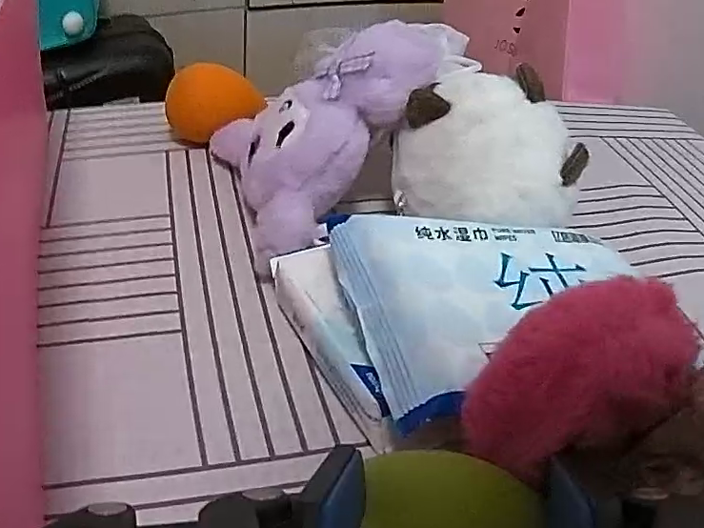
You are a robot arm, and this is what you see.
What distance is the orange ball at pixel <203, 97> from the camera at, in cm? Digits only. 32.1
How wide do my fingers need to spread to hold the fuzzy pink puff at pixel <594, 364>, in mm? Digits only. 34
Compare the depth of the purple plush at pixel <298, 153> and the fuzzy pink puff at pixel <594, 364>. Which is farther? purple plush
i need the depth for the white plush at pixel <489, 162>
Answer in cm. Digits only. 26.0
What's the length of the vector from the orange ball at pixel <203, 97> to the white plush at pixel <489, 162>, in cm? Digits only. 15.4
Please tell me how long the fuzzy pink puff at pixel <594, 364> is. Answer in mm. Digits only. 58
